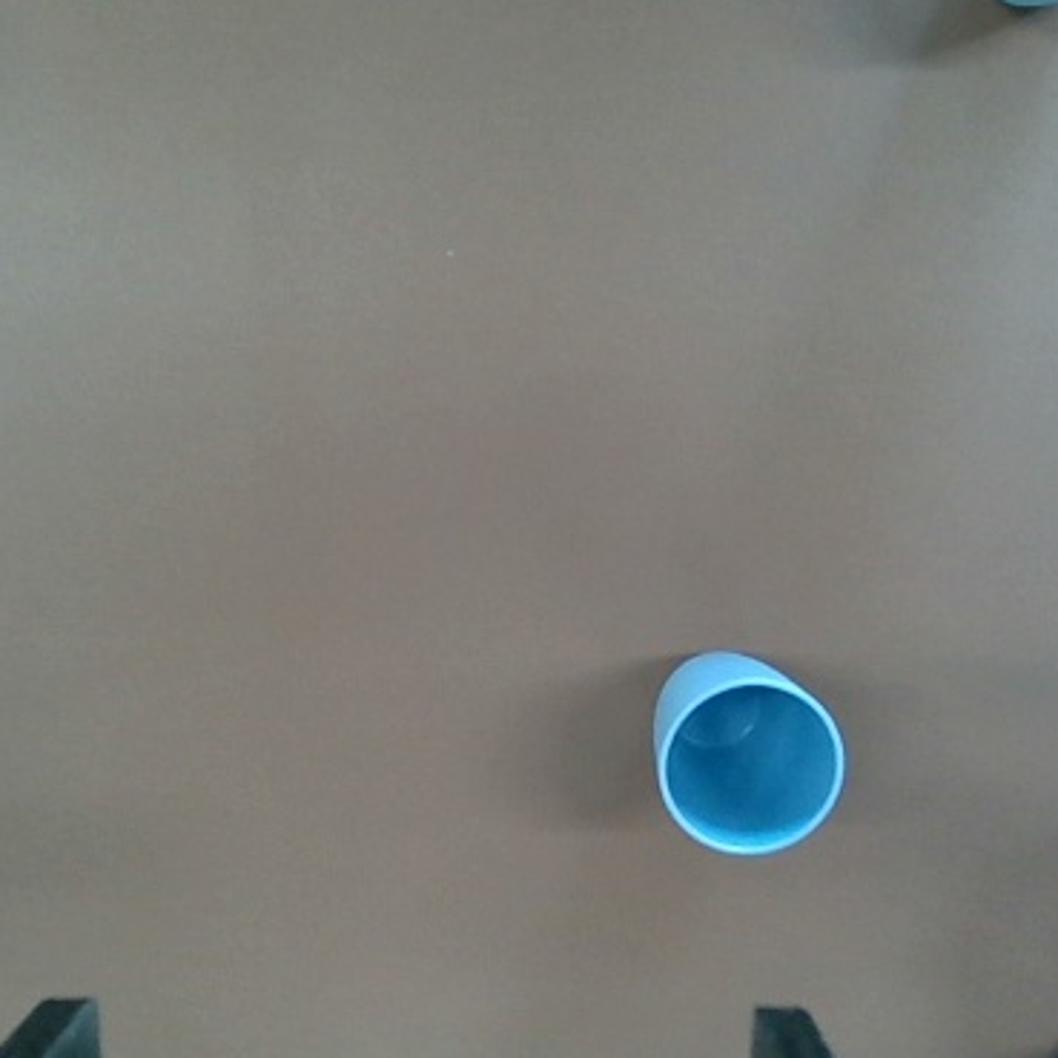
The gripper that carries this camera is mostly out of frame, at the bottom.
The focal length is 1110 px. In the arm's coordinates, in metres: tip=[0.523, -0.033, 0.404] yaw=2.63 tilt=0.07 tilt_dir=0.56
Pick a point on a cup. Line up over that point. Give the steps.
Cup: at (746, 746)
Spot straight below the gripper: (506, 605)
Offset right in the image ≈ 0.121 m
Offset up in the image ≈ -0.072 m
Image right, in the arm's axes = (cos(yaw), sin(yaw)) = (cos(2.63), sin(2.63)) = (-0.872, 0.490)
Image up, in the arm's axes = (-sin(yaw), cos(yaw)) = (-0.490, -0.872)
Move = offset right × image right + offset up × image up = 0.121 × (-0.872, 0.490) + (-0.072) × (-0.490, -0.872) = (-0.070, 0.122) m
New position = tip + move = (0.523, -0.033) + (-0.070, 0.122) = (0.453, 0.089) m
Distance to move = √((-0.070)² + 0.122²) = 0.141 m
Lined up already (within 0.02 m)? 0.141 ≥ 0.02, so no
